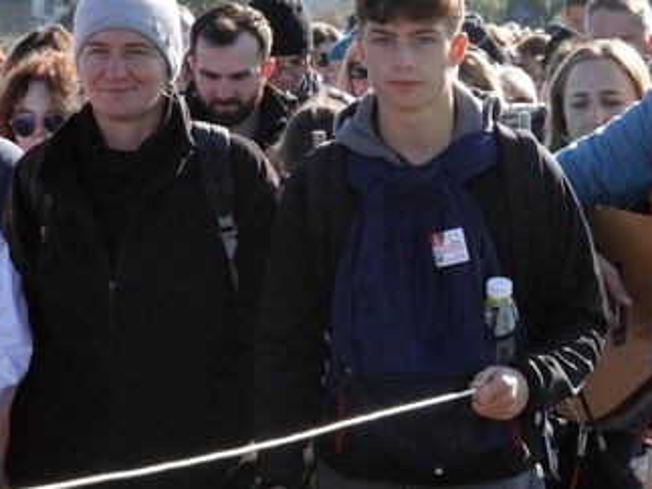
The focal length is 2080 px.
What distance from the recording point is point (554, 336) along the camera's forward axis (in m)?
4.30

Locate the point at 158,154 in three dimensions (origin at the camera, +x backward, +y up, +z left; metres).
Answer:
(-4.68, 0.20, 0.37)

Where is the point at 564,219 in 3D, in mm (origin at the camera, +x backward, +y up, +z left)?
(-4304, 52, -494)

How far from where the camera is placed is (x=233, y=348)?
467 centimetres

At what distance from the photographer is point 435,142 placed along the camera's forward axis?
4.27 m

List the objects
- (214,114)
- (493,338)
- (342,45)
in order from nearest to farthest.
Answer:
(493,338) < (214,114) < (342,45)

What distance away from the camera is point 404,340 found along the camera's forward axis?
4144mm

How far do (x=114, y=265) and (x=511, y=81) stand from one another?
3964 millimetres

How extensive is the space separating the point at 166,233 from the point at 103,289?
0.18 meters

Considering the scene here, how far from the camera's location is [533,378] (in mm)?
4127

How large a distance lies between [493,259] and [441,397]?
312 millimetres

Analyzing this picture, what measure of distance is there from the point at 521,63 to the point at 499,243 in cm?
966

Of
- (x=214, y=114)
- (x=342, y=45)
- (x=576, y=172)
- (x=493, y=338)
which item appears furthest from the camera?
(x=342, y=45)

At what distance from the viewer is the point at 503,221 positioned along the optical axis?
4.24 m

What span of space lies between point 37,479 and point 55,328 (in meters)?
0.34

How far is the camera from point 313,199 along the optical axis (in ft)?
14.0

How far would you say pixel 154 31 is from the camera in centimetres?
473

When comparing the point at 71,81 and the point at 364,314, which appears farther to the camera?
the point at 71,81

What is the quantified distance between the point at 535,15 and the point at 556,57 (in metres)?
41.4

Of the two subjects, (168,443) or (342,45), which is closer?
(168,443)

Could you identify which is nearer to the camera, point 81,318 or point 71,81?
point 81,318

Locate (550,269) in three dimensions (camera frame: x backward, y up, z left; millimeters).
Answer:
(-4317, -53, -466)

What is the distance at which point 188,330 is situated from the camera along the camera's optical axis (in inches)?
182
